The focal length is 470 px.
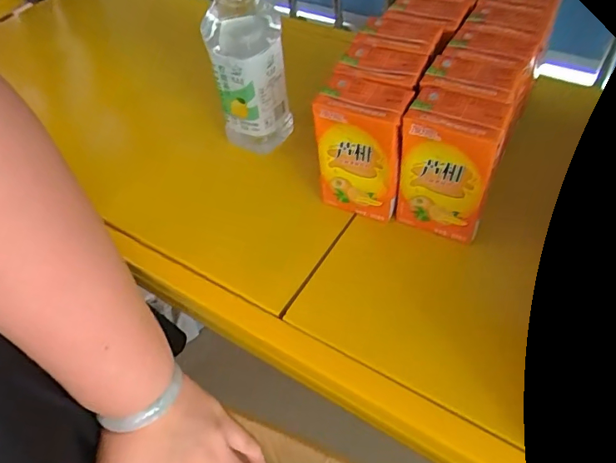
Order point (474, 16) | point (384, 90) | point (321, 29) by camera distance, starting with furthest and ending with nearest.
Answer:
point (321, 29)
point (474, 16)
point (384, 90)

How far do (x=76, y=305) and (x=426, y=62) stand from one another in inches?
11.55

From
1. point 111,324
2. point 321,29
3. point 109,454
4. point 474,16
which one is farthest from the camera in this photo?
point 321,29

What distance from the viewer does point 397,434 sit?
327mm

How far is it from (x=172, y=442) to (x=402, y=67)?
1.033 feet

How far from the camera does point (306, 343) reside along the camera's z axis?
34.5 cm

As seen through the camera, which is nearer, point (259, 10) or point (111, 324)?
point (111, 324)

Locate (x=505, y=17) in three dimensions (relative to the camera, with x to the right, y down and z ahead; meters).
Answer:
(0.158, -0.171, 0.375)

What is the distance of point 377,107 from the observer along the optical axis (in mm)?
333

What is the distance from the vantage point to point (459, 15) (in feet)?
1.301

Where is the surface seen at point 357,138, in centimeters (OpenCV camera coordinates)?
(3.7, -6.9, 35.1)

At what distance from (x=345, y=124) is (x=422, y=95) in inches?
2.30

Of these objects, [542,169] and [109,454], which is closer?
[109,454]

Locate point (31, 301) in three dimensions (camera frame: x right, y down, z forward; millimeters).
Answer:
(-130, 33, 220)

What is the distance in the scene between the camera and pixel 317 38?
63.4 centimetres

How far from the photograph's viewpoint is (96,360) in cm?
26.2

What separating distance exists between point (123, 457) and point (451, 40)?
1.253 feet

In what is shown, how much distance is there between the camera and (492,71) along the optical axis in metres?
0.333

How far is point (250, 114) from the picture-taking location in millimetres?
440

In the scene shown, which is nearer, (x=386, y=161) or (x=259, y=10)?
(x=386, y=161)

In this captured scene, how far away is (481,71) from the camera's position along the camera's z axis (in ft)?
1.110

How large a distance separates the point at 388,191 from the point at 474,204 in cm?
6.7

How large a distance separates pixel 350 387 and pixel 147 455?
0.459 ft
